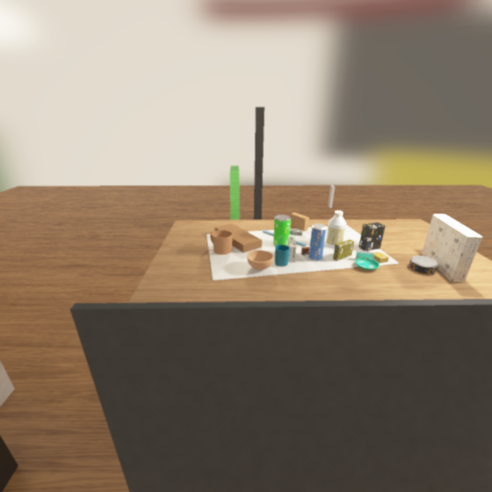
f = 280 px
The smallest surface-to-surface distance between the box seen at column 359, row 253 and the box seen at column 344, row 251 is 2 centimetres.
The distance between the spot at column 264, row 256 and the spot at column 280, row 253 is 7 centimetres.
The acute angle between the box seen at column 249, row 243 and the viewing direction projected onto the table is 35°.
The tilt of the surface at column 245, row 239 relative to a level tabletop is 1°.
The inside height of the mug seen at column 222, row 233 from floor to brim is 7 centimetres.
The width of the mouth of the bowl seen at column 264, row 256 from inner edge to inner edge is 9 centimetres.
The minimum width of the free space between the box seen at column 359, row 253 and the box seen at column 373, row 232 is 7 centimetres.
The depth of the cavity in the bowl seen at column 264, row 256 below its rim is 4 centimetres.
